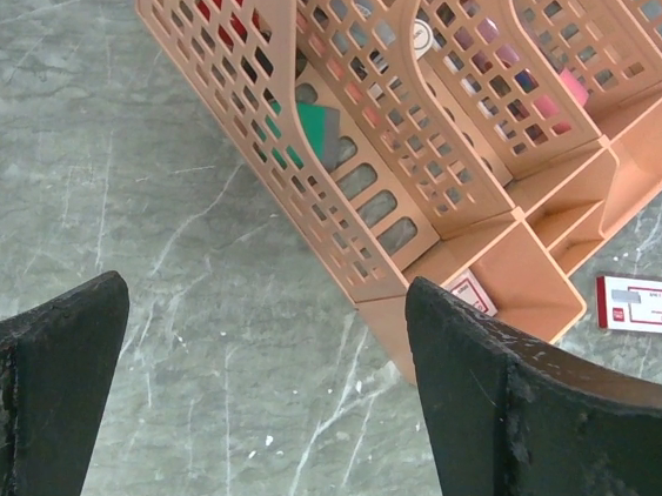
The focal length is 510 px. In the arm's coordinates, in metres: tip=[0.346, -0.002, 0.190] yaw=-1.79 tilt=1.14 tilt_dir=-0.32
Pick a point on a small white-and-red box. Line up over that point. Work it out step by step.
Small white-and-red box: pixel (641, 307)
Spot straight below the gripper: (215, 318)
Gap right in the image ≈ 0.317 m
Gap up in the image ≈ 0.013 m
Image right, in the arm's axes = (cos(yaw), sin(yaw)) = (cos(-1.79), sin(-1.79)) = (-0.217, -0.976)
Image up, in the arm's axes = (-sin(yaw), cos(yaw)) = (0.976, -0.217)
Move = gap right × image right + gap up × image up = 0.317 × (-0.217, -0.976) + 0.013 × (0.976, -0.217) = (-0.056, -0.312) m
Target = tip + move = (0.346, -0.002) + (-0.056, -0.312) = (0.290, -0.314) m
Distance to move = √((-0.056)² + (-0.312)²) = 0.317 m
Already lined up (within 0.02 m)? 0.317 ≥ 0.02, so no
